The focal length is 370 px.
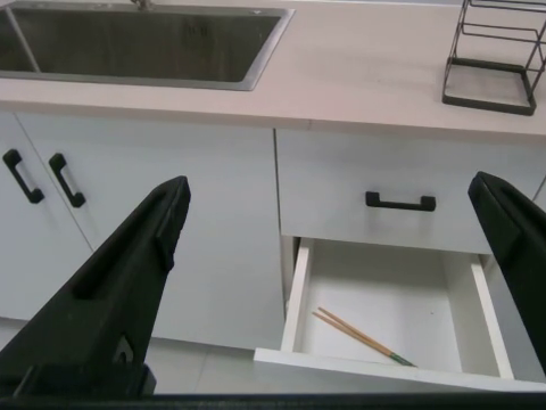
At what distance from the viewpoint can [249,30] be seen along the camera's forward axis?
0.850 meters

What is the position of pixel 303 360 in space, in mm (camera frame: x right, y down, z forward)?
(40, 205, 487)

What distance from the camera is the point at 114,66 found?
99.3 centimetres

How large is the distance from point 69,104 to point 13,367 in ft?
1.770

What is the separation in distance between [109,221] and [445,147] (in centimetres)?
58.1

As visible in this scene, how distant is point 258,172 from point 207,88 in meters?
0.141

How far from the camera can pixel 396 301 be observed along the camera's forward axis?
732mm

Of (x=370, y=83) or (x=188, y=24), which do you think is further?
(x=188, y=24)

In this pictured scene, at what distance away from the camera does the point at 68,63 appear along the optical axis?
1.015 m

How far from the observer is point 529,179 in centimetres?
48.6

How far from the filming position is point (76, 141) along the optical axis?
23.33 inches

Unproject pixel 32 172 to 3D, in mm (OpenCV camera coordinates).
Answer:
(-403, -54, 663)

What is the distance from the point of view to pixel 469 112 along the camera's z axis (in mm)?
474

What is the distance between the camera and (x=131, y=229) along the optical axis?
105 mm

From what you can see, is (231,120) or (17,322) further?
(17,322)

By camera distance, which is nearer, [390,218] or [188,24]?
[390,218]

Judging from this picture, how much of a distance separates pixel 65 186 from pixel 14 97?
146 millimetres
